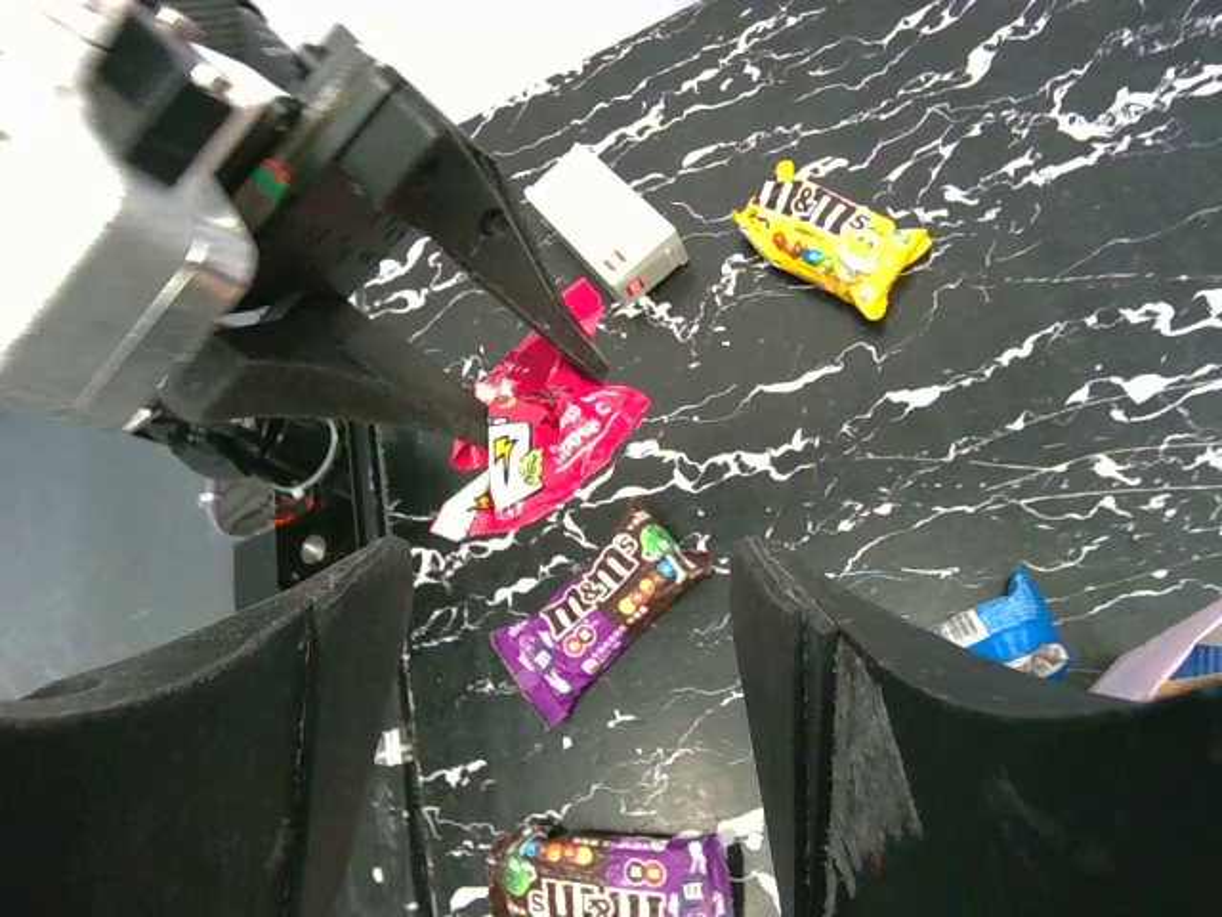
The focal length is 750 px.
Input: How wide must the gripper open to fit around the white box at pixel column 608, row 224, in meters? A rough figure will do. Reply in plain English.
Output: The white box at pixel column 608, row 224 has a width of 0.06 m.
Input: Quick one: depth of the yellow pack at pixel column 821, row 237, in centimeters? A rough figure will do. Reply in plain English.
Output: Relative to the camera, the yellow pack at pixel column 821, row 237 sits at a depth of 45 cm.
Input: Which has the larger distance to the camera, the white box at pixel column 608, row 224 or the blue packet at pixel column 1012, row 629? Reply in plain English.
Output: Between the white box at pixel column 608, row 224 and the blue packet at pixel column 1012, row 629, the one lying at greater depth is the white box.
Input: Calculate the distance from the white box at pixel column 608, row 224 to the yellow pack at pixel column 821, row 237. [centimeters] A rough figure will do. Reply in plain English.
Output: The direct distance between the white box at pixel column 608, row 224 and the yellow pack at pixel column 821, row 237 works out to 14 cm.
